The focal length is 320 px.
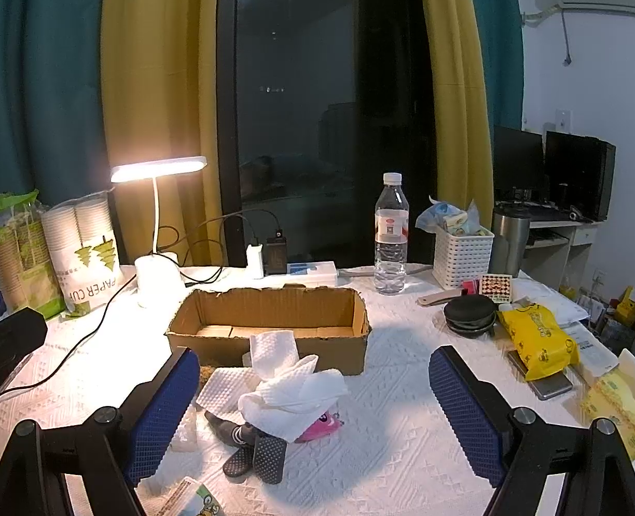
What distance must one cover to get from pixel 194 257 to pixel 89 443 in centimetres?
83.2

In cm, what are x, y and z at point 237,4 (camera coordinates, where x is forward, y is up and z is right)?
(74.1, 78.9, -24.5)

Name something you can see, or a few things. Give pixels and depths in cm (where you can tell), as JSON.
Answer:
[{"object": "water bottle", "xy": [391, 236]}, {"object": "lit desk lamp", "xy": [159, 279], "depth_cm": 58.4}, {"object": "small tissue packet", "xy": [189, 510], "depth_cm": 18.2}, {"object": "open cardboard box", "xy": [266, 322], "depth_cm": 49.7}, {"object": "white basket", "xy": [463, 255], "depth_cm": 56.6}, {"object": "power strip", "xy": [293, 270], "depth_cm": 65.0}]

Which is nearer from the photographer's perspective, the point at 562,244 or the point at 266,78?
the point at 266,78

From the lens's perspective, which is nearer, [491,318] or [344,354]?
[344,354]

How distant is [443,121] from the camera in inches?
38.56

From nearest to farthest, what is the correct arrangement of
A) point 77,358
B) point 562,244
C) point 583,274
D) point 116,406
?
point 116,406 < point 77,358 < point 562,244 < point 583,274

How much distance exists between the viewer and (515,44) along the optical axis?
3.834ft

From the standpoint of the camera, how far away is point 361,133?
1074mm

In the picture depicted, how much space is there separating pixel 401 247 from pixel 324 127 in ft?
2.092

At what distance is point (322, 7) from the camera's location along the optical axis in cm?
88.9

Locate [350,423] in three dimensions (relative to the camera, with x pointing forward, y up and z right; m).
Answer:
(0.323, -0.185, 0.038)

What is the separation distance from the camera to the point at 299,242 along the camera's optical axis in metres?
1.120

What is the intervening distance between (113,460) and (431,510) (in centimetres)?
28.5

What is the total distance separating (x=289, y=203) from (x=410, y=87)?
0.659 metres

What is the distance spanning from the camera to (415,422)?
31.6cm

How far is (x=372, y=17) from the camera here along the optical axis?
3.102 ft

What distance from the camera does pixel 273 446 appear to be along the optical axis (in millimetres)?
258
